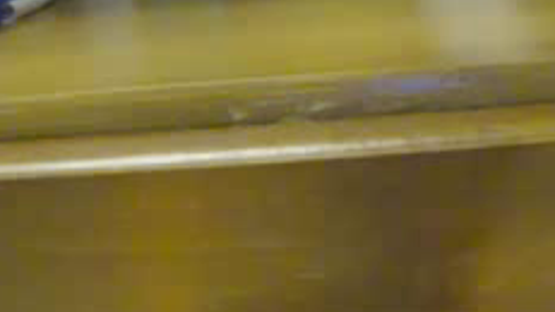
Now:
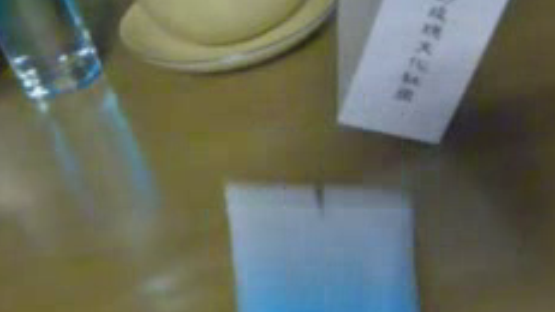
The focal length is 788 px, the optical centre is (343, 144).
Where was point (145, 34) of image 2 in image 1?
out of view
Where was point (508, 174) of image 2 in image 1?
out of view
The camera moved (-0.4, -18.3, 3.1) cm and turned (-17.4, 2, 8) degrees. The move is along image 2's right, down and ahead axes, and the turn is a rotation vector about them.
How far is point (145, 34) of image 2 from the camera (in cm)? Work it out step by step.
Same point in image 1: out of view, so can't triangulate
Depth by eye ≈ 29.4 cm
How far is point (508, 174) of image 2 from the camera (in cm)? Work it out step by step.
Same point in image 1: out of view, so can't triangulate
Depth by eye ≈ 22.4 cm
